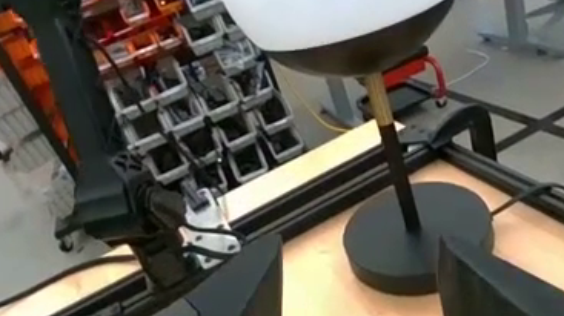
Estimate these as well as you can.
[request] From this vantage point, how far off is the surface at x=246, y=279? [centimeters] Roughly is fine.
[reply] 8
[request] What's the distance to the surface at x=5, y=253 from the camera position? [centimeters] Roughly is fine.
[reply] 278
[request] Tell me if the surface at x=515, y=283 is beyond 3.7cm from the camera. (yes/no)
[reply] yes
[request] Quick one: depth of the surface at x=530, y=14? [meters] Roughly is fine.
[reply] 3.01
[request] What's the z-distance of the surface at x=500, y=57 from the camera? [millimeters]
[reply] 2895
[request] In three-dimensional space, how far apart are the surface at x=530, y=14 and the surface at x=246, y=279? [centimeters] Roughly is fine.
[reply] 343
